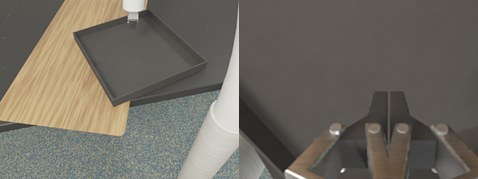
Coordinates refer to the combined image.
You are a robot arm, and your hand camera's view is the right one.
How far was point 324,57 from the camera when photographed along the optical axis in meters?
0.21

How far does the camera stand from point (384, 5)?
182 mm

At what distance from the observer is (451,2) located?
173 millimetres

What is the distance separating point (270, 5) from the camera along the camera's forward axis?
0.20 m

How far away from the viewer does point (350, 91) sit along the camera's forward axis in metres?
0.23

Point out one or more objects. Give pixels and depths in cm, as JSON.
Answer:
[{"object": "tray", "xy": [397, 15], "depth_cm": 18.4}]

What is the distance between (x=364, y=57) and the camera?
208mm

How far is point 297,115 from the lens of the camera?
0.824 feet
